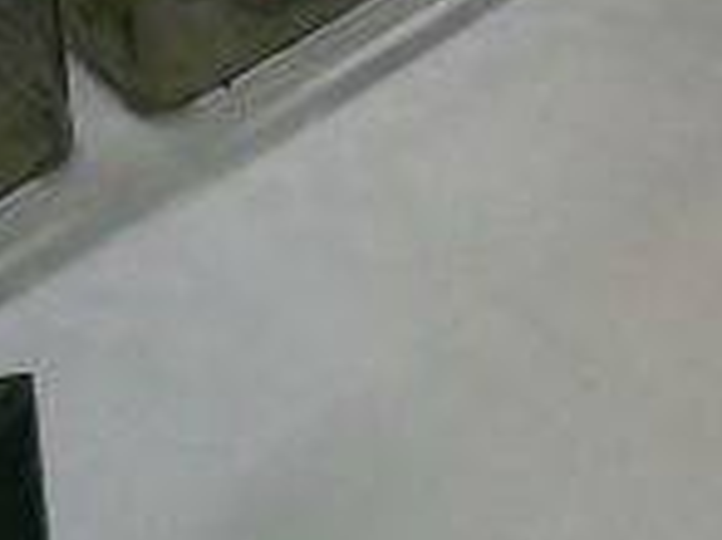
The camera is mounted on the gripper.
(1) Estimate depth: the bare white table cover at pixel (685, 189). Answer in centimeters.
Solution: 27.7
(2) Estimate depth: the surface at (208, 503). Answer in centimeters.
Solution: 20.7
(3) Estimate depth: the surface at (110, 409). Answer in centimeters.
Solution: 21.7
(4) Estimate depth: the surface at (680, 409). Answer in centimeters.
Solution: 23.6
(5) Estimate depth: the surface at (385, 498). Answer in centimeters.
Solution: 21.3
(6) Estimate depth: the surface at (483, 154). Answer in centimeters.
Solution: 27.5
